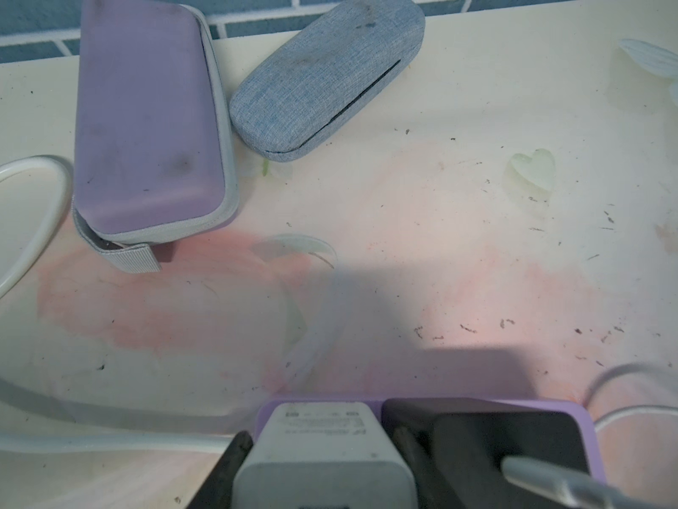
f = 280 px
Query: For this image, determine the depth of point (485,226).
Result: 19.3 cm
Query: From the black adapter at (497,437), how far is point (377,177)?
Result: 15.1 cm
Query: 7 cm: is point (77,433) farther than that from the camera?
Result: yep
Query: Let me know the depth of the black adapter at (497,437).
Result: 8.3 cm
